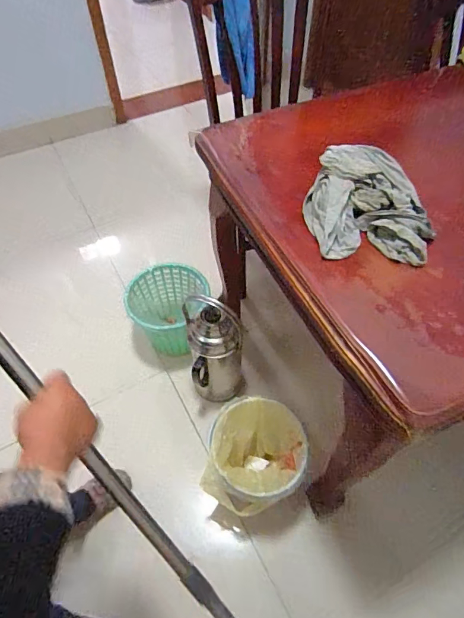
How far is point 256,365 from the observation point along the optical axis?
4.777 feet

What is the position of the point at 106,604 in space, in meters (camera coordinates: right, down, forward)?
(-0.326, 0.766, 1.094)

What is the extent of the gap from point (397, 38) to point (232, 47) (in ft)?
1.89

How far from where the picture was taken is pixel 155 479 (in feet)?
3.96

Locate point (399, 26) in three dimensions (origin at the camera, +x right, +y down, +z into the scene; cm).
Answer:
(55.4, -94.1, 128.8)

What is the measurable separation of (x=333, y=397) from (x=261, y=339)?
0.33m

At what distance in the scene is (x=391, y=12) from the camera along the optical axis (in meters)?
1.14

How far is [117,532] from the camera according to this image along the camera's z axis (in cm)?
120.4

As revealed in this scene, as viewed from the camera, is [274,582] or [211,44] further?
[211,44]

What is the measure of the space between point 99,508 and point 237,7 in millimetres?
1498

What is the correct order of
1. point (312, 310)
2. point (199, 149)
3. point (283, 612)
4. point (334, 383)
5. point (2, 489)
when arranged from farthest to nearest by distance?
point (334, 383), point (283, 612), point (199, 149), point (312, 310), point (2, 489)

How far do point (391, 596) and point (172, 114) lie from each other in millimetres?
2366

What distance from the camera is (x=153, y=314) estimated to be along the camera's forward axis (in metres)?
1.45

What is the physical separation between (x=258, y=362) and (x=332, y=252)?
2.798ft

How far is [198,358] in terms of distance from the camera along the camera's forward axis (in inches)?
43.05

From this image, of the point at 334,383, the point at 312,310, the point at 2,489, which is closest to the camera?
the point at 2,489

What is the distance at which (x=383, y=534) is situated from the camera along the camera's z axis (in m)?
1.14

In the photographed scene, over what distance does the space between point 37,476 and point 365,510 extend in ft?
3.56

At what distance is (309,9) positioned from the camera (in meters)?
1.22

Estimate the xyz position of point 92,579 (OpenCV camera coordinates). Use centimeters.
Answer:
(-37.8, 73.2, 113.9)

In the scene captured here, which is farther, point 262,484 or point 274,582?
point 274,582

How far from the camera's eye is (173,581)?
3.661ft

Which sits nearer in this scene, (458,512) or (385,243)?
(385,243)
